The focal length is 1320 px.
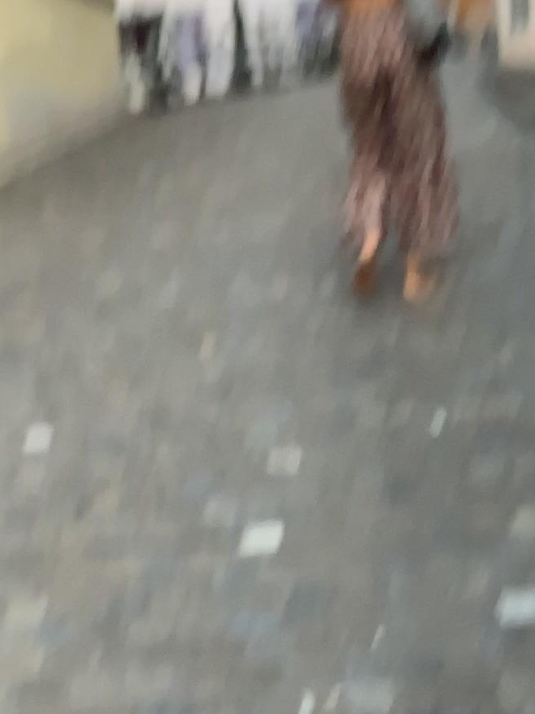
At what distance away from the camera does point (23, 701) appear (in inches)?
96.3

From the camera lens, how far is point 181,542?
3033 millimetres

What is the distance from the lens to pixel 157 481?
3377 mm

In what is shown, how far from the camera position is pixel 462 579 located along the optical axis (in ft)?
9.16

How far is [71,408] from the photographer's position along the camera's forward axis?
3717 millimetres

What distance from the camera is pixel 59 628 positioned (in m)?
2.69
